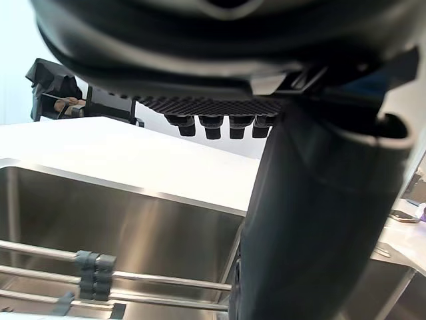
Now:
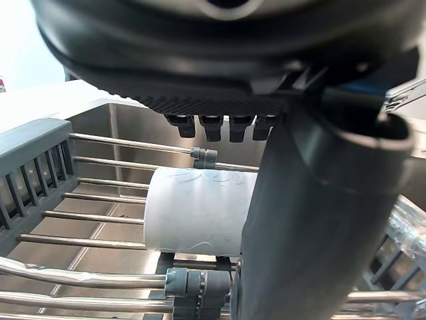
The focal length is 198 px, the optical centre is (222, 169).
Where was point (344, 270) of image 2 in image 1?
on the gripper
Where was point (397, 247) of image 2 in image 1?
out of view
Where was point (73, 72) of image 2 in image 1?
on the gripper
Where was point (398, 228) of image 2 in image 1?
out of view
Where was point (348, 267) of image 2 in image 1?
on the gripper
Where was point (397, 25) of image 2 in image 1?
on the gripper
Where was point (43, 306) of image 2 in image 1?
out of view
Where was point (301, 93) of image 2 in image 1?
on the gripper
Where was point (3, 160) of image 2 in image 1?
out of view
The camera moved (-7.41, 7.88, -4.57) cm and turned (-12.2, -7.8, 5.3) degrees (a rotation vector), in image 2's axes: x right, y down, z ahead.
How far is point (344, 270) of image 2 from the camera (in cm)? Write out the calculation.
In image 1: it moves with the camera, so can't triangulate
Depth by eye ≈ 5.3 cm
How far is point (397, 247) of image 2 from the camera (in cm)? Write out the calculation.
In image 1: out of view, so can't triangulate
Depth by eye ≈ 17.7 cm
